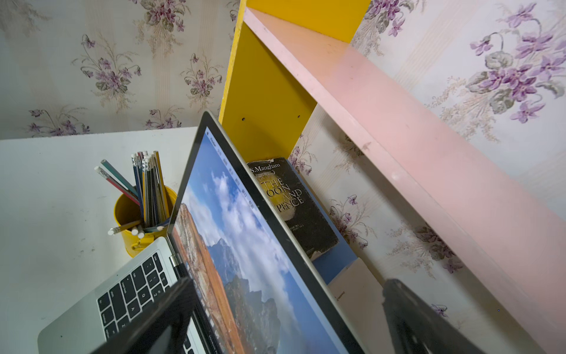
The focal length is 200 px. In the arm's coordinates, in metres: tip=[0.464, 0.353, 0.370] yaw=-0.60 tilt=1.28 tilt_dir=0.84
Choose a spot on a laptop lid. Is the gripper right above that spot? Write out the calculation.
Laptop lid: pixel (272, 310)
Where the gripper would land: (219, 345)
Gap right in the picture ≈ 0.019 m
Gap up in the picture ≈ 0.008 m
Picture right, in the arm's axes = (cos(yaw), sin(yaw)) = (cos(-0.60), sin(-0.60)) = (0.825, -0.565)
Picture up, in the arm's axes = (-sin(yaw), cos(yaw)) = (0.565, 0.825)
Move = gap right * picture right + gap up * picture up = 0.019 * (0.825, -0.565) + 0.008 * (0.565, 0.825) = (0.020, -0.004) m
Goal = tip + move = (0.464, 0.353) + (0.020, -0.004) = (0.484, 0.349) m
Length of the move = sqrt(0.020^2 + (-0.004)^2) = 0.02040 m
Lined up (within 0.02 m)? 0.02040 >= 0.02, so no
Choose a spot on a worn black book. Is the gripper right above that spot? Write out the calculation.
Worn black book: pixel (293, 203)
Where the gripper would land: (219, 345)
Gap right in the picture ≈ 0.100 m
Gap up in the picture ≈ 0.219 m
Picture right, in the arm's axes = (cos(yaw), sin(yaw)) = (cos(-0.60), sin(-0.60)) = (0.825, -0.565)
Picture up, in the arm's axes = (-sin(yaw), cos(yaw)) = (0.565, 0.825)
Move = gap right * picture right + gap up * picture up = 0.100 * (0.825, -0.565) + 0.219 * (0.565, 0.825) = (0.206, 0.124) m
Goal = tip + move = (0.464, 0.353) + (0.206, 0.124) = (0.670, 0.477) m
Length of the move = sqrt(0.206^2 + 0.124^2) = 0.240 m
Lined up (within 0.02 m)? 0.240 >= 0.02, so no
